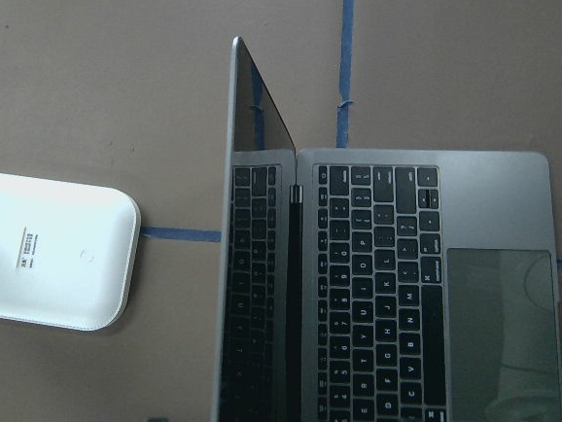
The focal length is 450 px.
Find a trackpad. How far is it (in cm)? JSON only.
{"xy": [500, 296], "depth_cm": 36.9}
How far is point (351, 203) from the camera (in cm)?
38.8
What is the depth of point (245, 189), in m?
0.198
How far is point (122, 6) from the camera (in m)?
0.438
